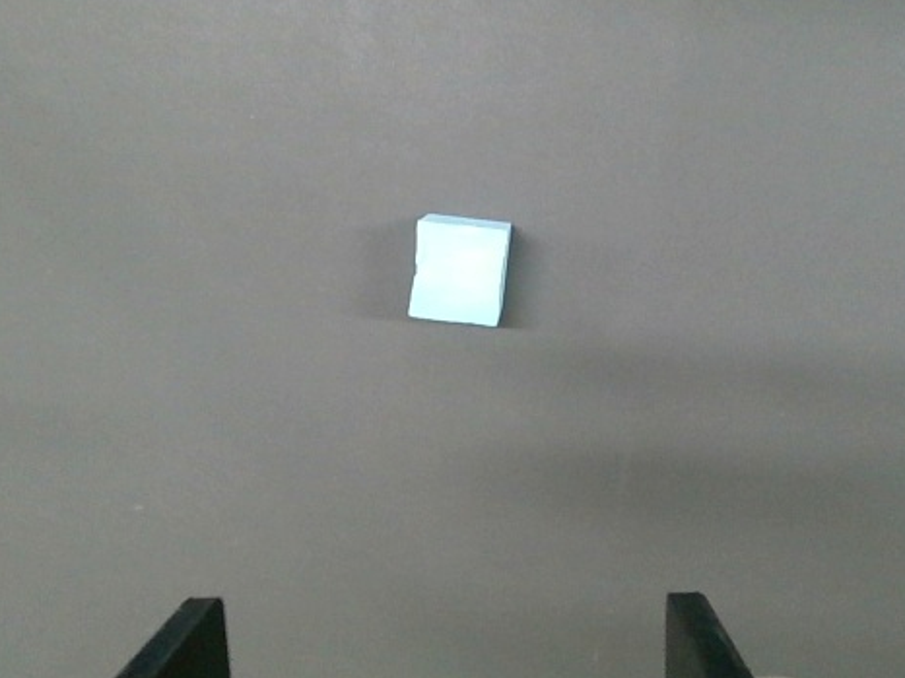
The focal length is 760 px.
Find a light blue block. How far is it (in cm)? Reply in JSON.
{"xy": [463, 253], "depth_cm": 47.3}
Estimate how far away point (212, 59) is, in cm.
50.7
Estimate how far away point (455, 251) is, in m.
0.474
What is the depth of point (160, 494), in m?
0.595
